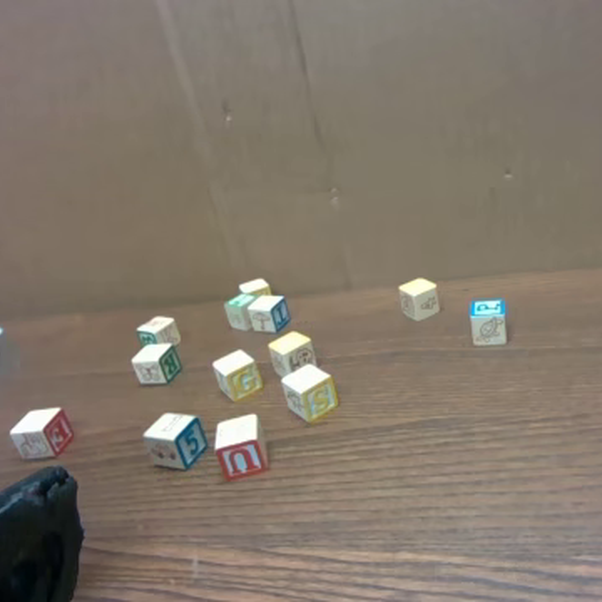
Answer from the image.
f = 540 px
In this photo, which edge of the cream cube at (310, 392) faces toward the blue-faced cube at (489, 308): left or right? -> Right.
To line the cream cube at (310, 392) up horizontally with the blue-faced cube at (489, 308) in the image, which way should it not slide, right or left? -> Left.
